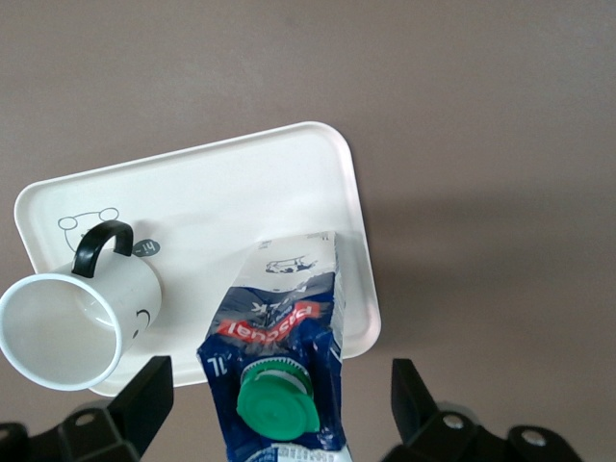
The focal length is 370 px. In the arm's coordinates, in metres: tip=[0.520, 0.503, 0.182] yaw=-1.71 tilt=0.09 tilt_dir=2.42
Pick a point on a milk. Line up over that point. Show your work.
Milk: pixel (281, 362)
Spot straight below the gripper: (285, 368)
Gap right in the picture: about -0.001 m
Gap up in the picture: about 0.006 m
Picture right, in the arm's axes = (cos(yaw), sin(yaw)) = (cos(-1.71), sin(-1.71)) = (-0.139, -0.990)
Picture up, in the arm's axes = (-sin(yaw), cos(yaw)) = (0.990, -0.139)
Move = gap right * picture right + gap up * picture up = -0.001 * (-0.139, -0.990) + 0.006 * (0.990, -0.139) = (0.006, 0.000) m
New position = tip + move = (0.520, 0.503) + (0.006, 0.000) = (0.526, 0.503) m
Distance to move = sqrt(0.006^2 + 0.000^2) = 0.006 m
Lined up before moving (within 0.02 m)? 0.006 < 0.02, so yes
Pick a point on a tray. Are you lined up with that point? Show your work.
Tray: pixel (231, 192)
Spot straight below the gripper: (285, 368)
Gap right in the picture: about -0.067 m
Gap up in the picture: about 0.061 m
Picture right, in the arm's axes = (cos(yaw), sin(yaw)) = (cos(-1.71), sin(-1.71)) = (-0.139, -0.990)
Picture up, in the arm's axes = (-sin(yaw), cos(yaw)) = (0.990, -0.139)
Move = gap right * picture right + gap up * picture up = -0.067 * (-0.139, -0.990) + 0.061 * (0.990, -0.139) = (0.070, 0.058) m
New position = tip + move = (0.520, 0.503) + (0.070, 0.058) = (0.590, 0.561) m
Distance to move = sqrt(0.070^2 + 0.058^2) = 0.091 m
Lined up (within 0.02 m)? 0.091 >= 0.02, so no
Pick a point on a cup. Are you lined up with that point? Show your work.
Cup: pixel (82, 322)
Spot straight below the gripper: (285, 368)
Gap right in the picture: about -0.211 m
Gap up in the picture: about -0.059 m (as if seen from straight overhead; perspective puts the point's pixel above the landing spot)
Picture right, in the arm's axes = (cos(yaw), sin(yaw)) = (cos(-1.71), sin(-1.71)) = (-0.139, -0.990)
Picture up, in the arm's axes = (-sin(yaw), cos(yaw)) = (0.990, -0.139)
Move = gap right * picture right + gap up * picture up = -0.211 * (-0.139, -0.990) + (-0.059) * (0.990, -0.139) = (-0.029, 0.217) m
New position = tip + move = (0.520, 0.503) + (-0.029, 0.217) = (0.491, 0.720) m
Distance to move = sqrt((-0.029)^2 + 0.217^2) = 0.219 m
Lined up (within 0.02 m)? 0.219 >= 0.02, so no
